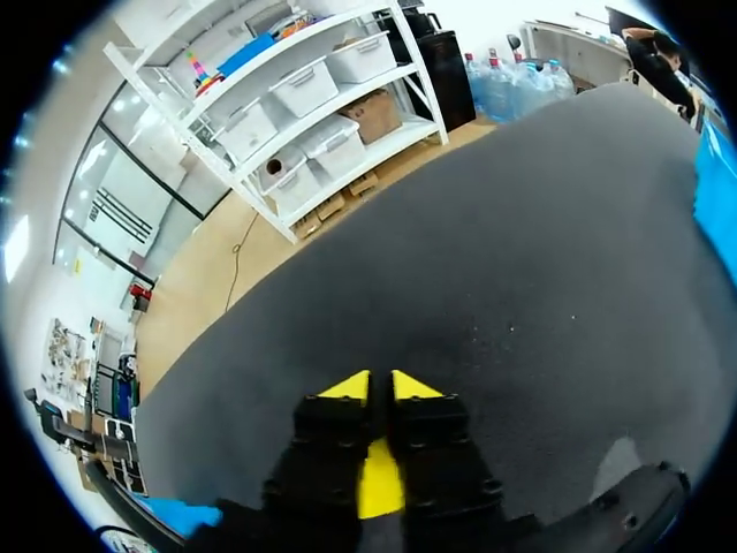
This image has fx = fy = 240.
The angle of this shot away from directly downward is 37 deg.
